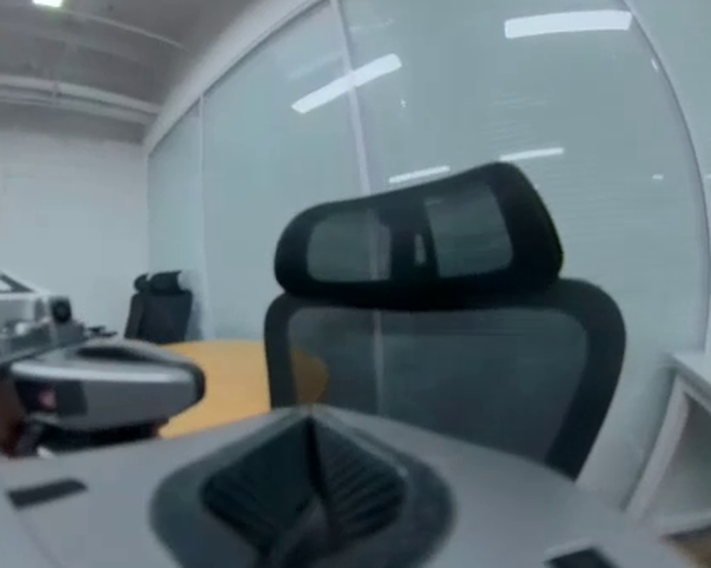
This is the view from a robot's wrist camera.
Q: What's the z-distance of point (129,177) from the camera in mm?
A: around 1699 millimeters
Q: Can you estimate how far point (191,224) is from point (511,238) in mm?
A: around 1721 millimeters
Q: camera to point (511,238) distance pls
(Unit: mm)
A: around 241 millimeters
Q: Given point (440,396) and point (497,218), return the one farther from the camera.
A: point (440,396)
Q: Point (191,224) is how far from the camera in mm?
A: around 1407 millimeters
